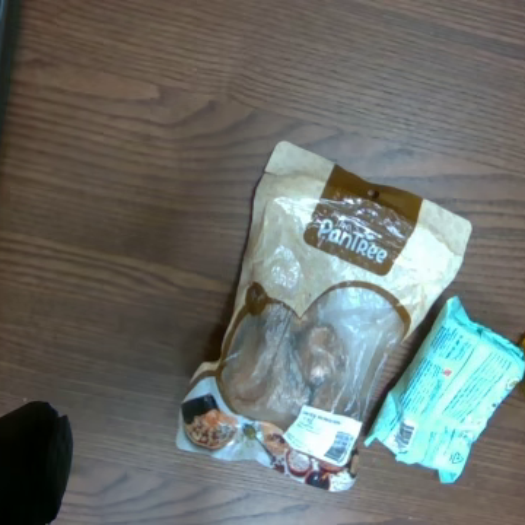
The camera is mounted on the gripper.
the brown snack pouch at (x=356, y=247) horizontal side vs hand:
right
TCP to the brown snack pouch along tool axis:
24 centimeters
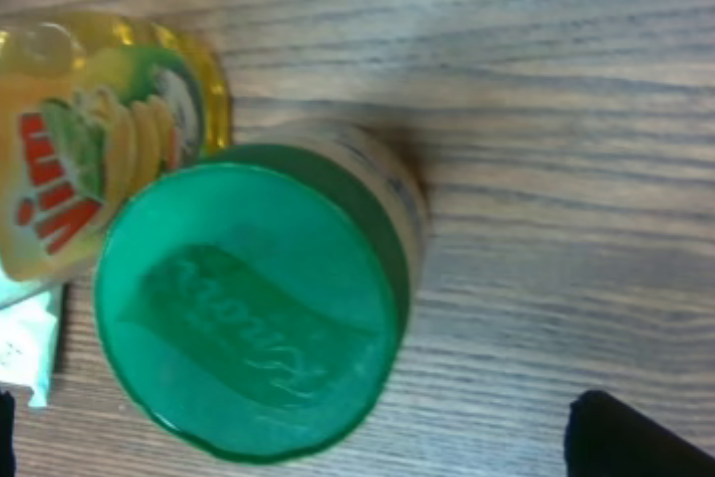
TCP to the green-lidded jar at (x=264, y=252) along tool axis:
4 centimeters
